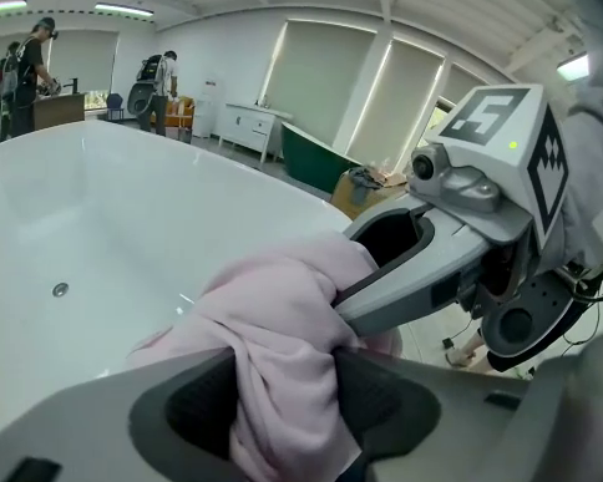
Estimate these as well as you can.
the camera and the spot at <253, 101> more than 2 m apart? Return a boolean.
true
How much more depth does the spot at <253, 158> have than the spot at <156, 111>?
1.19 m
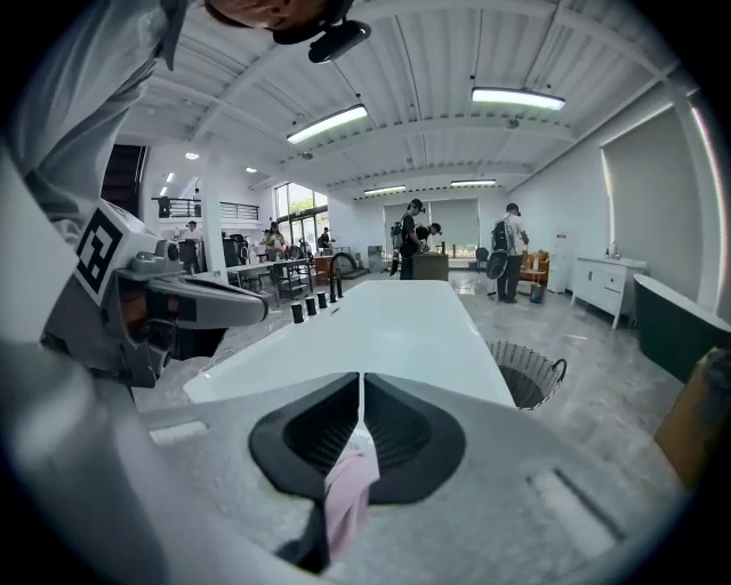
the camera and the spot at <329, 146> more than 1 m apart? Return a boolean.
true
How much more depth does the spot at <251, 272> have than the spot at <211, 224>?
0.69 m
